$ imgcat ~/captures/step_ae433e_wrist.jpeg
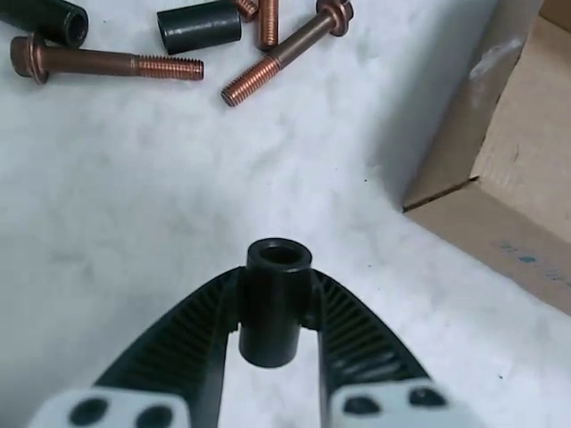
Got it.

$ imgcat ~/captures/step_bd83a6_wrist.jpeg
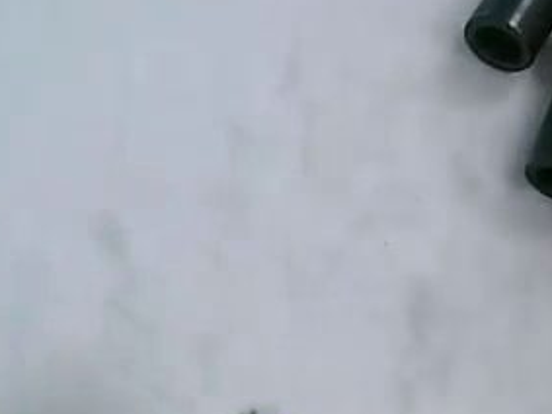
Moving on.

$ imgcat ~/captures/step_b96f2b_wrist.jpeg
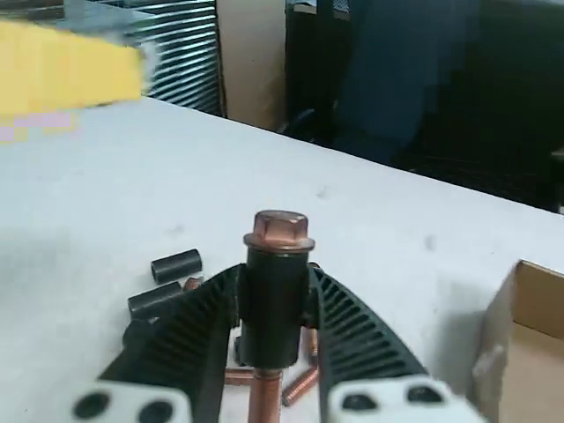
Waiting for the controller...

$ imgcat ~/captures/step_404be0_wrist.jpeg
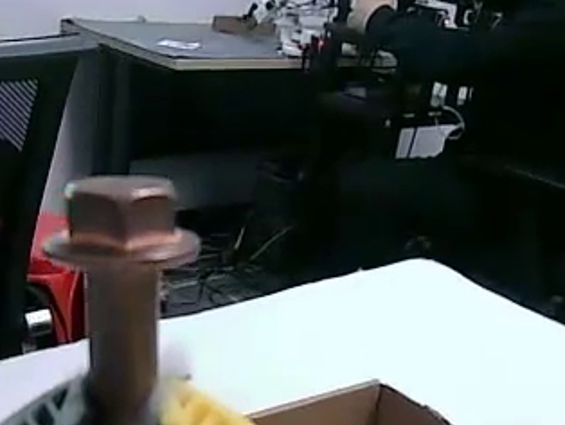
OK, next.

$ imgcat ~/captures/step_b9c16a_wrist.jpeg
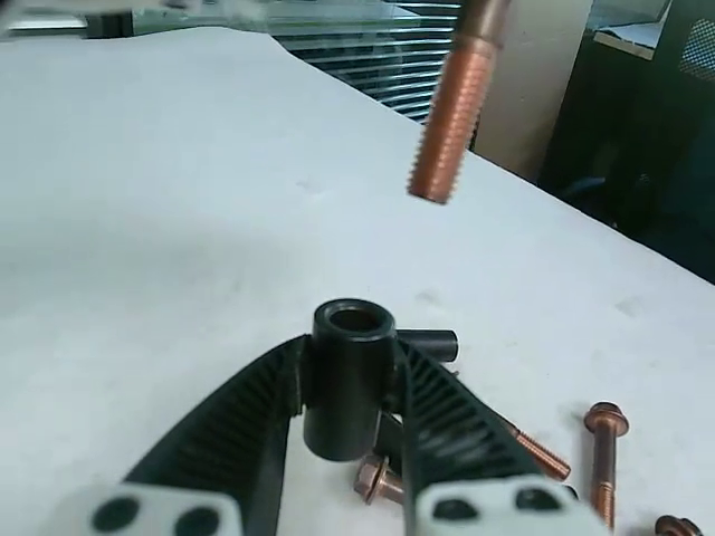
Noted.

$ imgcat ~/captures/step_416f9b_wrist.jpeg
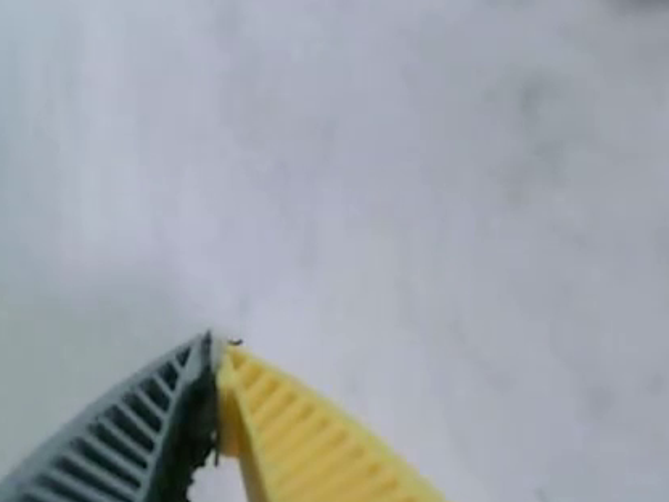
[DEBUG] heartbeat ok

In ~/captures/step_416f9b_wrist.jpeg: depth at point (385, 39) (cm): 15.5
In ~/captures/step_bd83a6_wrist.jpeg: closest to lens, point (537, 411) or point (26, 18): point (537, 411)
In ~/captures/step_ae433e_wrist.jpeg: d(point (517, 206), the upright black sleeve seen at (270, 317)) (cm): 9.1
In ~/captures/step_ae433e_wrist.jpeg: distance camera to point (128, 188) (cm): 16.8
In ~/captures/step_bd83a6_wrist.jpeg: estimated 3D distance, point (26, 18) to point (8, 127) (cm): 2.7
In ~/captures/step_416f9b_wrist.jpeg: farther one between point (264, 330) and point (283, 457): point (264, 330)
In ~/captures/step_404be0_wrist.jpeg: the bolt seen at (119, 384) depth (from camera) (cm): 11.3
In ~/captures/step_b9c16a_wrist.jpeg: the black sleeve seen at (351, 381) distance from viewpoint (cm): 11.2
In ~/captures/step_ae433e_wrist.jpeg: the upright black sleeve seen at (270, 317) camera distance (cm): 11.8
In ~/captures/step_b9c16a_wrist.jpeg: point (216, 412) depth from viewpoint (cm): 9.7
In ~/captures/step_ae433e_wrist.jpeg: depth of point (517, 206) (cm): 13.7
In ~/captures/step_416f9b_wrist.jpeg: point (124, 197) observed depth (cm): 15.5
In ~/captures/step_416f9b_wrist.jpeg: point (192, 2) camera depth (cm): 15.8
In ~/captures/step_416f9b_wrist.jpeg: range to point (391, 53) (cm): 15.4
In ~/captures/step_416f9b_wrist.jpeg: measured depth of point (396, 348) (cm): 14.8
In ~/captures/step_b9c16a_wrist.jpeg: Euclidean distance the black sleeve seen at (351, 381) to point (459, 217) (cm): 31.5
